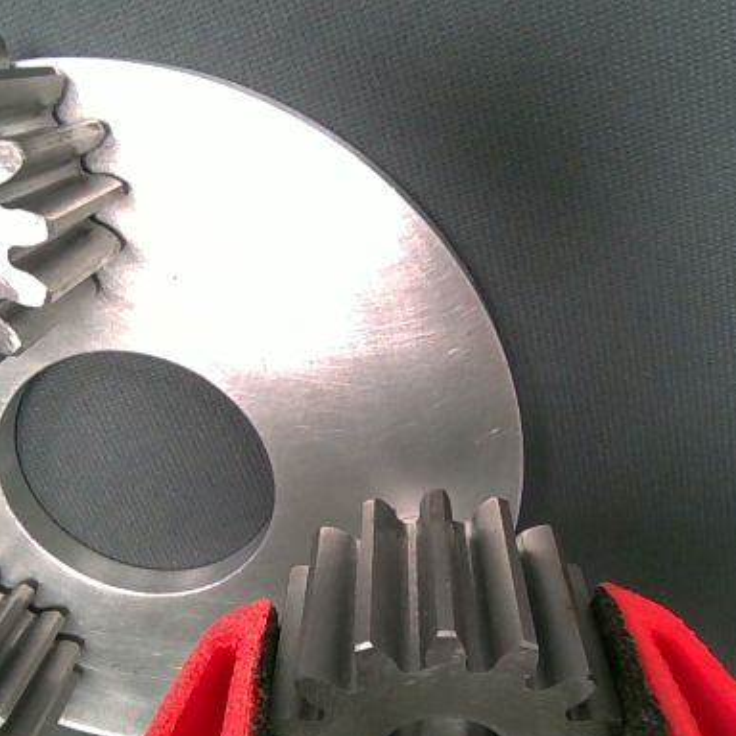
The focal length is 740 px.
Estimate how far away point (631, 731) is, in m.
0.08
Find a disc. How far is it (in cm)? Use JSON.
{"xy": [328, 368], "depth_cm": 11.9}
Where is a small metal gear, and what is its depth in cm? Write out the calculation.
Pixel: (434, 704)
Endpoints: (279, 657), (610, 678)
Apparent size = √((610 − 279)² + (678 − 657)²) = 332 px
Real size ≈ 3.8 cm
Distance = focal length × real size / apparent size = 740 × 3.8 / 332 = 8.5 cm
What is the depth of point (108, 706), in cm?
15.5
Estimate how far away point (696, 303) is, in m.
0.12
